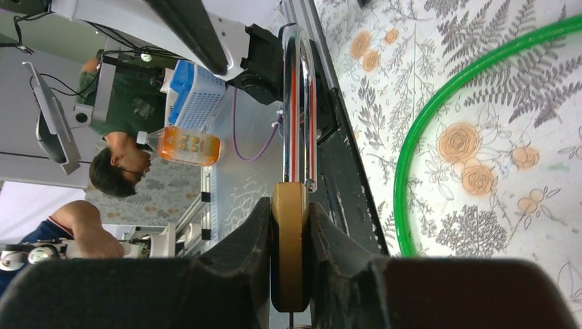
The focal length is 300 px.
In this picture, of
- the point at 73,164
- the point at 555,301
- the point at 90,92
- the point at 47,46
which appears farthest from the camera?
the point at 47,46

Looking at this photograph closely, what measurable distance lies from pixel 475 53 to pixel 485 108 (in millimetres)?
59

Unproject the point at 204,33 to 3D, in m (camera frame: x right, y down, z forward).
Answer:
(-0.038, -0.057, 0.125)

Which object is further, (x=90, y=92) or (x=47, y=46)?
(x=47, y=46)

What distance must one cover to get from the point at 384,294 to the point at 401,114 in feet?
1.11

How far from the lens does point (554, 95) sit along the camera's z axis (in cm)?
22.8

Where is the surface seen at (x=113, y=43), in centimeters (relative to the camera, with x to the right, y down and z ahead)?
(-41.9, -29.0, 68.3)

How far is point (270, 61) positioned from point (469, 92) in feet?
0.81

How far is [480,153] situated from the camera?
0.869ft

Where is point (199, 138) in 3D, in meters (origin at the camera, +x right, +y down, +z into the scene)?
(-0.244, -0.075, 0.767)

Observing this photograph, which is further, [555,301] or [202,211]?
[202,211]

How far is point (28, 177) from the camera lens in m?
1.76

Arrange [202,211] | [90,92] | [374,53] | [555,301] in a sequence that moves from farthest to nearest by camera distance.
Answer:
[202,211] > [90,92] > [374,53] > [555,301]

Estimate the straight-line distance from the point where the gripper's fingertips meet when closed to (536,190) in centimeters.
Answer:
20.5

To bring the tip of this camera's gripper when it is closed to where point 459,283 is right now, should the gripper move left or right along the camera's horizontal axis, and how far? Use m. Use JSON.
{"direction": "right", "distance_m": 0.019}

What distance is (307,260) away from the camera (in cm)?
10.7

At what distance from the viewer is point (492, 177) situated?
10.01 inches

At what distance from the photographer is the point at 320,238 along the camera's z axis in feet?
0.30

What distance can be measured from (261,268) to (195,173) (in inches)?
92.98

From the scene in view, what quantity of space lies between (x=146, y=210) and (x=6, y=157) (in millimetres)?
818

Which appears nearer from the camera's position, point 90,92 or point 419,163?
point 419,163

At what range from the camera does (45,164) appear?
1.80 m

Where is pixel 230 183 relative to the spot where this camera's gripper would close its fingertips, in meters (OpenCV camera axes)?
(-0.153, 0.019, 0.569)

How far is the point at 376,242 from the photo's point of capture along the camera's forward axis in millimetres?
341

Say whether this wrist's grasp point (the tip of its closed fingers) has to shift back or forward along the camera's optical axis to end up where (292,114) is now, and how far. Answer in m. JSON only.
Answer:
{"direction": "back", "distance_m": 0.022}

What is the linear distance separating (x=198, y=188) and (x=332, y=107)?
2006 millimetres

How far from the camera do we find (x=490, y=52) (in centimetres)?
26.5
